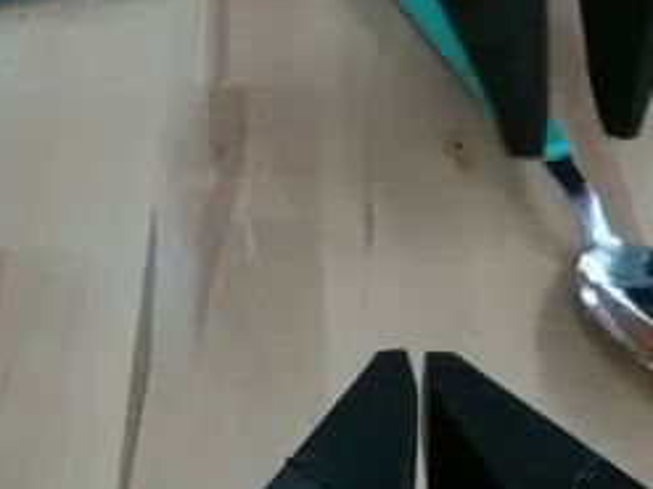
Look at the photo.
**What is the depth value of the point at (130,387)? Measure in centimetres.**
19.0

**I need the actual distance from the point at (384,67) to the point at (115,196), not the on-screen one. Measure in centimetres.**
9.6

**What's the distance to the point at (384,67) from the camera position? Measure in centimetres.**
26.9

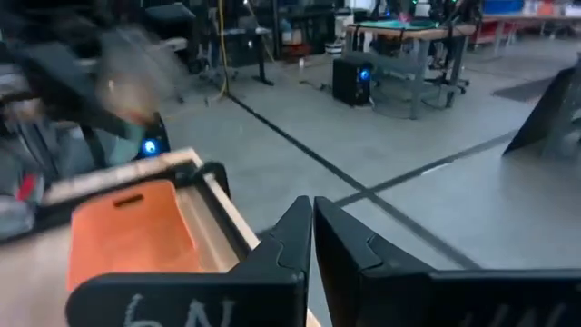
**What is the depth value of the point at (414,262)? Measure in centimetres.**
6.3

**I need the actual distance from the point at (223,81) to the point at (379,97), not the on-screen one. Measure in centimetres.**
239.2

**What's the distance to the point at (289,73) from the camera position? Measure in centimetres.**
511.4

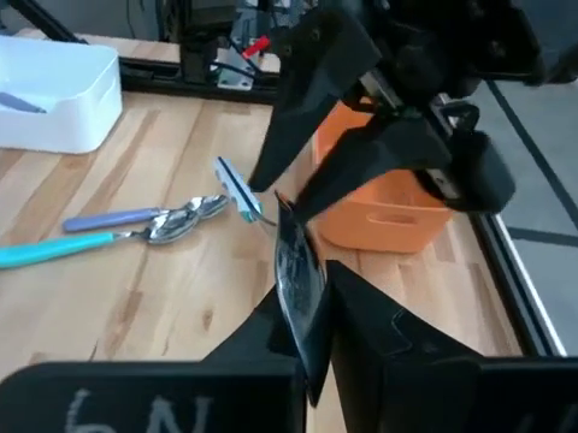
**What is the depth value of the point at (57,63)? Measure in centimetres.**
51.6

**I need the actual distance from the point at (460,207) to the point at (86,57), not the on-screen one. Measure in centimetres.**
50.9

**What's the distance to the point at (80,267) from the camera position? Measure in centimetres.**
36.1

